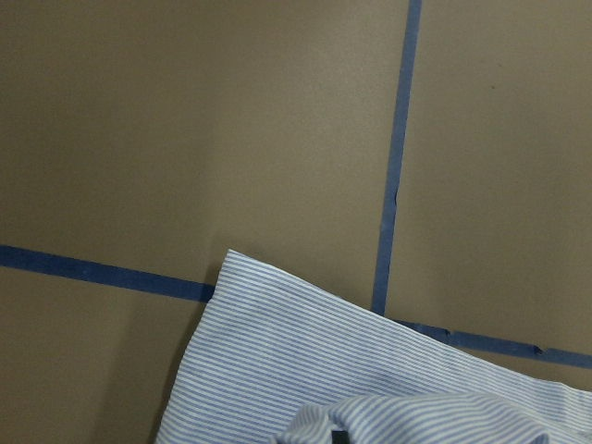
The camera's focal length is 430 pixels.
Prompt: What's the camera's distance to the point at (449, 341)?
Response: 0.28 m

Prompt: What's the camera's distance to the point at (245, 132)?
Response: 0.25 m

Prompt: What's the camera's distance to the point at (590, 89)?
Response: 0.35 m

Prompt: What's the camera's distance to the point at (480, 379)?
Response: 0.27 m

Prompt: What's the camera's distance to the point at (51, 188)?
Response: 0.22 m

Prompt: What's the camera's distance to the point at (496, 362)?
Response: 0.29 m

